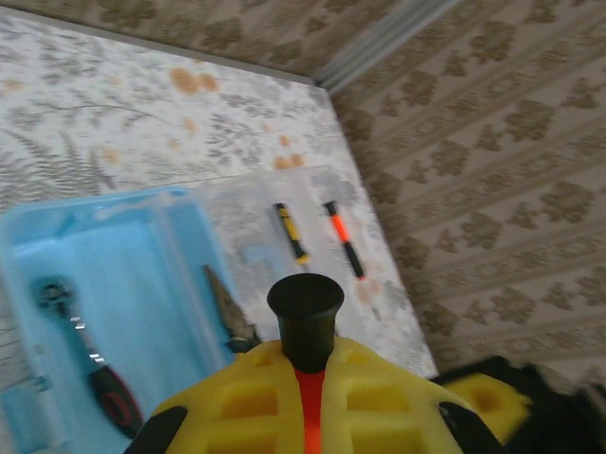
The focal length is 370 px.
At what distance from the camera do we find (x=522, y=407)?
142 mm

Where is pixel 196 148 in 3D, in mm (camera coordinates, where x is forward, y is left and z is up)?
(458, 137, 99)

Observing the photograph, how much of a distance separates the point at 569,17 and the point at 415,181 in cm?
32.7

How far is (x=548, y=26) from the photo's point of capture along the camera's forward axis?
1.774ft

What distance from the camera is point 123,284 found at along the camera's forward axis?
339 mm

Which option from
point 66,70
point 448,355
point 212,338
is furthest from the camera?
point 448,355

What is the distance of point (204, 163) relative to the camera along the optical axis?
0.46 metres

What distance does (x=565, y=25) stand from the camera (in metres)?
0.53

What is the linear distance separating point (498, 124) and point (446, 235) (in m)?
0.21

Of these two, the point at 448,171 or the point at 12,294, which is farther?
the point at 448,171

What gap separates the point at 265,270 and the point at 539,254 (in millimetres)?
452

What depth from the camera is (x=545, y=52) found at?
0.55 metres

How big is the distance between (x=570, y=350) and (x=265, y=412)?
2.292 ft

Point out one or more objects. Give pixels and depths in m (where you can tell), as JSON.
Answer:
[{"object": "red-black handle", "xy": [115, 399], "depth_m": 0.288}, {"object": "clear lid", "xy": [275, 203]}]

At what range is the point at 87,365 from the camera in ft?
0.95

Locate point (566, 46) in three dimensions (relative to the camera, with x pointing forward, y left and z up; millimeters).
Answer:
(532, -379, 263)

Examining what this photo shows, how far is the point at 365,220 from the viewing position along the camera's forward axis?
0.69 meters

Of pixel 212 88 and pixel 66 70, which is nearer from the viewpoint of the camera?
pixel 66 70
